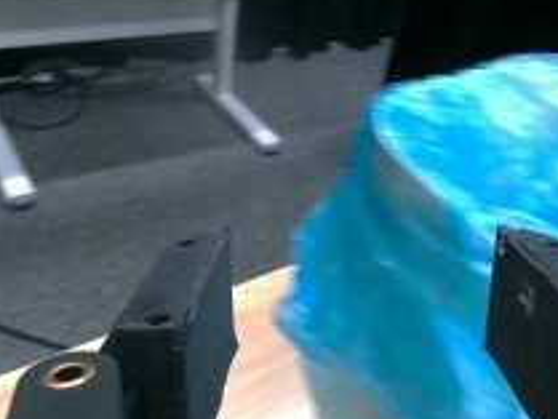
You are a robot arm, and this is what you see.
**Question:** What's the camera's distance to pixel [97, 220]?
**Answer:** 1.48m

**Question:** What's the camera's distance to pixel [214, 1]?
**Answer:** 1.88m

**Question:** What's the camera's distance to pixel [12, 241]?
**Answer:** 1.38m

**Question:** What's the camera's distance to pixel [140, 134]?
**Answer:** 1.80m

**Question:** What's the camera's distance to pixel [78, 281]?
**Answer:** 1.31m

